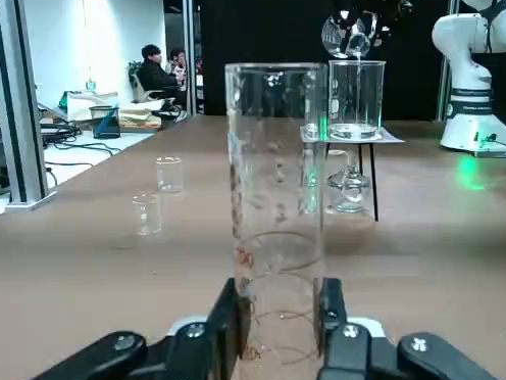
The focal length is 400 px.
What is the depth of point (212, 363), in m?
0.10
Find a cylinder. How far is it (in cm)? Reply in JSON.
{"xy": [275, 100], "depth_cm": 11.1}
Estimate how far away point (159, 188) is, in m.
0.75
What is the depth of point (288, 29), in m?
1.75
